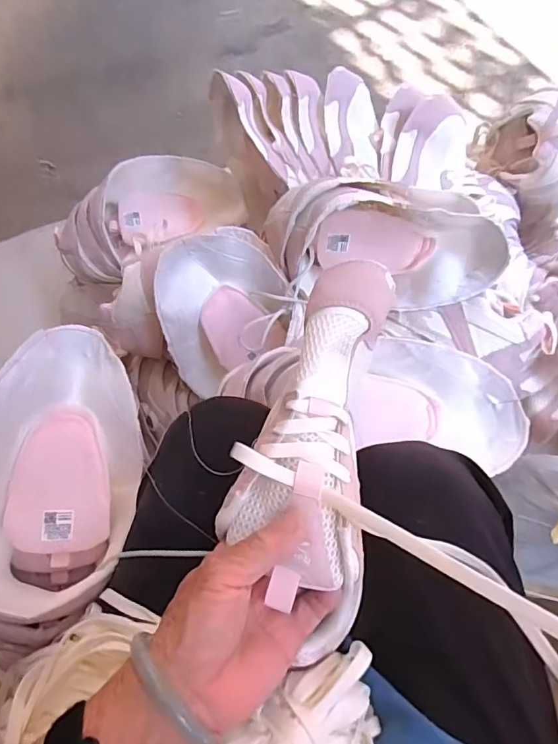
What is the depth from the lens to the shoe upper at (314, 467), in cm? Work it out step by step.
Edge pixels: (342, 263), (295, 668)
Physical size across the line of sight ≈ 24.5 cm
Size in pixels = √((342 − 295)² + (668 − 263)²) = 408 px
Focal length ≈ 490 px
Distance = focal length × physical size / size in pixels = 490 × 24.5 / 408 = 29.4 cm
